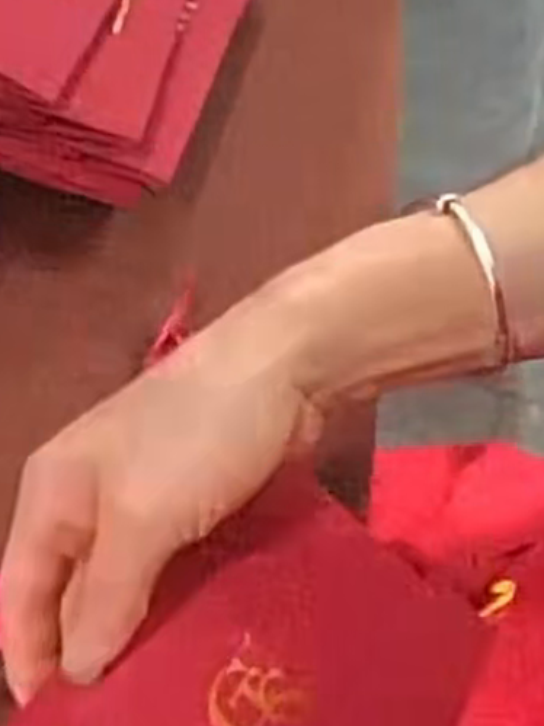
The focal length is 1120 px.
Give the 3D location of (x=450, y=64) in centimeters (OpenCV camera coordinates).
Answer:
(17.8, -29.9, 112.4)

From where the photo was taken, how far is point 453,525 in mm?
476

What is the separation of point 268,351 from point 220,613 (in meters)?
0.088

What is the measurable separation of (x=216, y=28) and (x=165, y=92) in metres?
0.046

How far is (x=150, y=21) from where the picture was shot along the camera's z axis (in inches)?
17.30

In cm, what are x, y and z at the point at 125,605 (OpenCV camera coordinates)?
(-3.9, 6.4, 29.8)

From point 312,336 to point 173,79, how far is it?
0.590 feet

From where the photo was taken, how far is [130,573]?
29.6 cm

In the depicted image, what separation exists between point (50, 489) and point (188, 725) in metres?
0.082

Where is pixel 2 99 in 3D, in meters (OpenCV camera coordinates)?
(-0.099, -0.096, 0.401)

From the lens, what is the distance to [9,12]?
0.396 metres

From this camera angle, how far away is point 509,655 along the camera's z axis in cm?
27.4

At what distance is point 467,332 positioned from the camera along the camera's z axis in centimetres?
32.8

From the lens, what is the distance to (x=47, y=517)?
0.304 metres

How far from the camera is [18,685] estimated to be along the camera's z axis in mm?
312

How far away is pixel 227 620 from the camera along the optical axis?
1.103 feet

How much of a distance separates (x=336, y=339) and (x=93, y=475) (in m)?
0.075
